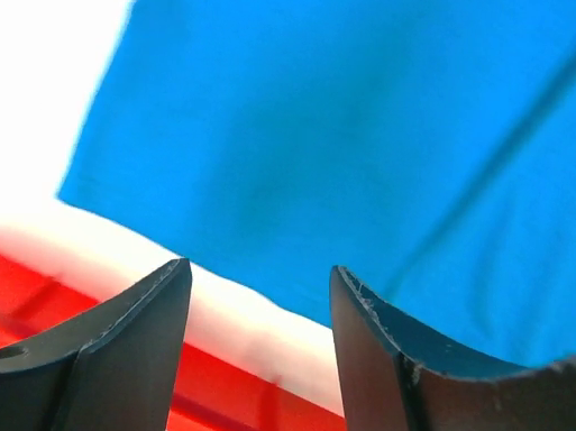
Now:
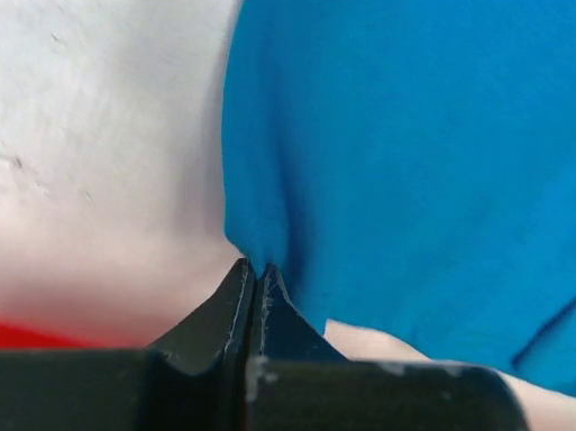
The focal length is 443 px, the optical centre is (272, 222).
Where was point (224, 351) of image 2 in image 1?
on the gripper
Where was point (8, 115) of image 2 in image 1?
[6, 111]
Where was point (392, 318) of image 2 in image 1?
[253, 277]
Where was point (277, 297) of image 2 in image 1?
on the gripper
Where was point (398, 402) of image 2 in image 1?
on the gripper
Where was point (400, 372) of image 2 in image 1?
on the gripper
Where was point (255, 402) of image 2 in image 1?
on the gripper
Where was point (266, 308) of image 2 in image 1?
on the gripper
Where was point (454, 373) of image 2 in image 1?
on the gripper
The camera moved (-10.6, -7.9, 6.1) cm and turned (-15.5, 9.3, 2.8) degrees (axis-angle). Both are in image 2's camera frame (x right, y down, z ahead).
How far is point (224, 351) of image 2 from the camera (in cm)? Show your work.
Match in image 1: it moves with the camera, so can't triangulate
Estimated depth ≈ 7.7 cm
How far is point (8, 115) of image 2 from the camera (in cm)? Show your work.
Match in image 1: (6, 111)
Lens distortion: small
Without the rotation = (6, 111) rotated by (15.5, -9.3, -2.8) degrees = (-156, -36)
Parallax in x = -156 - 8 = -164 px
Pixels from centre = -156 - 272 = -428 px
Depth = (focal length · move right - pixels from centre · move ahead) / parallax = (443 · (-10.6) - (-428) · 6.1) / (-164) = (-4695.8 - (-2610.8)) / (-164) = -2085 / (-164) = 12.7 cm
